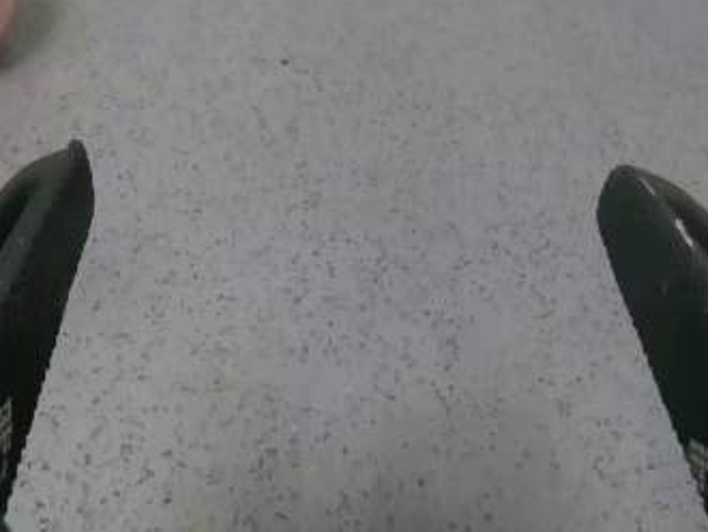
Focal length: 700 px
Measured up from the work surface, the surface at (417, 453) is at 0 millimeters.
